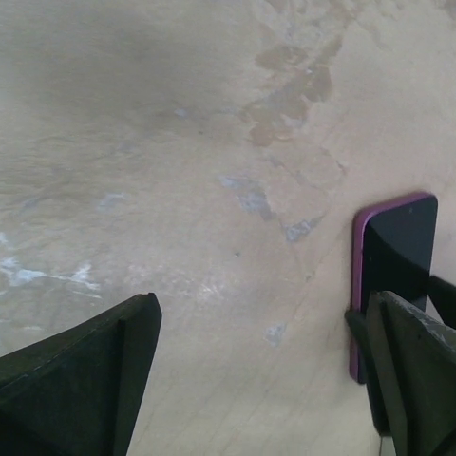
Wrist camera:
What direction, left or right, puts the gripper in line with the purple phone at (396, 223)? right
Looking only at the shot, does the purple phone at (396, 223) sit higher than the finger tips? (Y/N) Y
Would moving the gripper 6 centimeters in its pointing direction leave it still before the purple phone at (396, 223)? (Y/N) Y
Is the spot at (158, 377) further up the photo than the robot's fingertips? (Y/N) N
